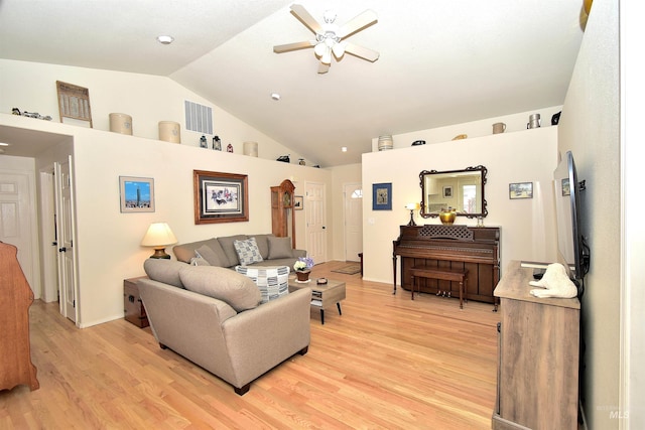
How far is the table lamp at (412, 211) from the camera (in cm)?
487.5
